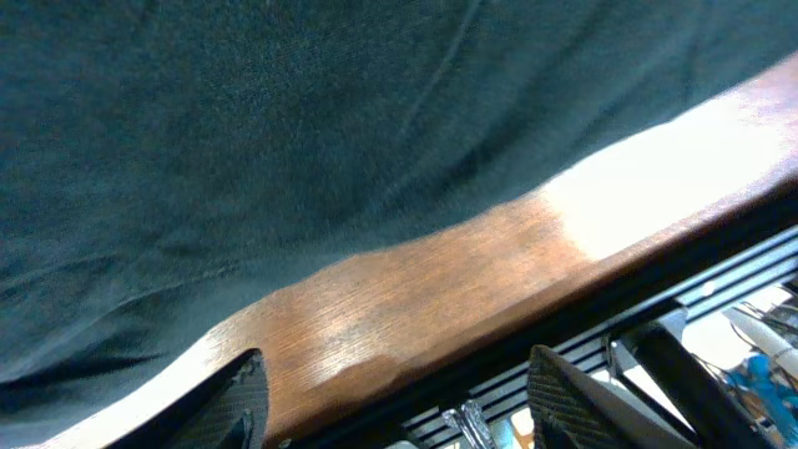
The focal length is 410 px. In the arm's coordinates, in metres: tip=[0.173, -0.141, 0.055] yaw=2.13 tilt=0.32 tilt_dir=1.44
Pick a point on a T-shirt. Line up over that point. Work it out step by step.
T-shirt: at (247, 139)
Spot straight below the gripper: (353, 210)
Offset right in the image ≈ -0.030 m
Offset up in the image ≈ 0.032 m
Image right, in the arm's axes = (cos(yaw), sin(yaw)) = (cos(2.13), sin(2.13)) = (-0.531, 0.848)
Image up, in the arm's axes = (-sin(yaw), cos(yaw)) = (-0.848, -0.531)
Move = offset right * image right + offset up * image up = -0.030 * (-0.531, 0.848) + 0.032 * (-0.848, -0.531) = (-0.011, -0.042) m
Target = tip + move = (0.173, -0.141) + (-0.011, -0.042) = (0.162, -0.183) m
Distance to move = sqrt((-0.011)^2 + (-0.042)^2) = 0.043 m
Already lined up (within 0.02 m)? 0.043 >= 0.02, so no
